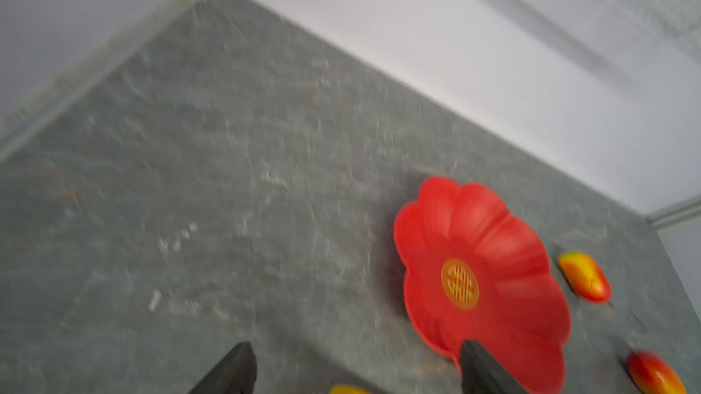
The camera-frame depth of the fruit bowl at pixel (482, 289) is 14.5 in.
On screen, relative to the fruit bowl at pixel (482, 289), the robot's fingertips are lower.
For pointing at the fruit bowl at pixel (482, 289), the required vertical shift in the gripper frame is down.
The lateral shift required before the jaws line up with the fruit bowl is 7.3 in to the right.
